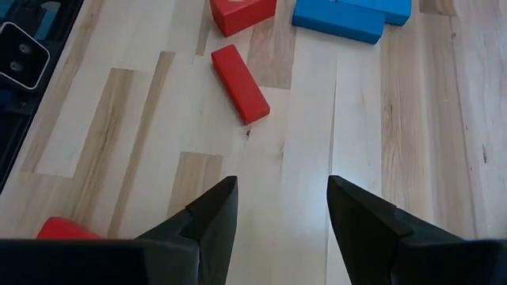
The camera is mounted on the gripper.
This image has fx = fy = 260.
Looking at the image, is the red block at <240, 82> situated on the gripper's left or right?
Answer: left
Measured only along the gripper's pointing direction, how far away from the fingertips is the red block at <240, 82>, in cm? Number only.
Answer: 13.9
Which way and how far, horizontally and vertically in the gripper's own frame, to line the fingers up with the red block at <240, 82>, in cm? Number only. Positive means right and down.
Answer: (-2.6, -2.6)
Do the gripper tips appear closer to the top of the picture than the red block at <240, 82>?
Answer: no
